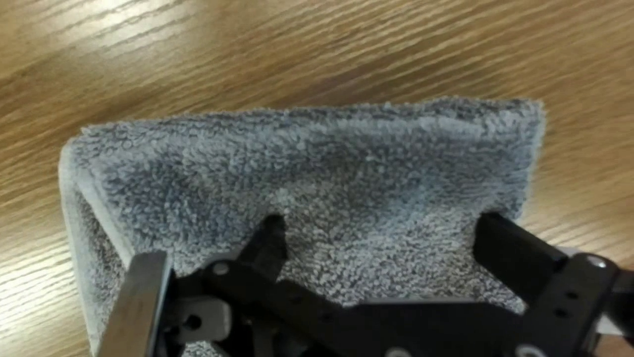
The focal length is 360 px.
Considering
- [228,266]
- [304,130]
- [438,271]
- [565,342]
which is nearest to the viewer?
[565,342]

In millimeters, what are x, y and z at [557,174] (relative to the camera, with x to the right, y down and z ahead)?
(105, -2, 160)

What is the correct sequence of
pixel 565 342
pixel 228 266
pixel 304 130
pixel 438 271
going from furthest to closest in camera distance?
pixel 438 271, pixel 304 130, pixel 228 266, pixel 565 342

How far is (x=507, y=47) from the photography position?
0.141 metres

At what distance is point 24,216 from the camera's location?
15.7 centimetres

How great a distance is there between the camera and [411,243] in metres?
0.157

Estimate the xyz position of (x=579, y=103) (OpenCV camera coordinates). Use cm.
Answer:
(10.7, -3.1, 15.0)

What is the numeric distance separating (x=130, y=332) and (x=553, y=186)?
170 mm

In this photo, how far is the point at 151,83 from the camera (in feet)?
0.460

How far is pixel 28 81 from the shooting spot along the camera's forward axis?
0.138 metres

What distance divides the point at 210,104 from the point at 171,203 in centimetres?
4.2

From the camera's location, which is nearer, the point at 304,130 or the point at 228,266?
the point at 228,266

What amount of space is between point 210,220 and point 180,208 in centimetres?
1.3

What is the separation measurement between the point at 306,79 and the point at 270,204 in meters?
0.052

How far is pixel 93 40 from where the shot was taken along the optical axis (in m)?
0.134

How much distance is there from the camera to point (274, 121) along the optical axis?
13.6 centimetres

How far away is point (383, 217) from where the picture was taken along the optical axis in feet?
0.496

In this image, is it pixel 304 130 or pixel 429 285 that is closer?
pixel 304 130

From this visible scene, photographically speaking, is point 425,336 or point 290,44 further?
point 290,44

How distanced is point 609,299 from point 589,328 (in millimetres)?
35

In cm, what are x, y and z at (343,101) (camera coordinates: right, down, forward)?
(1.0, -3.2, 14.6)

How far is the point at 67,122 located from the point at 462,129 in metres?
0.153

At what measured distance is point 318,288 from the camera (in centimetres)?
16.4
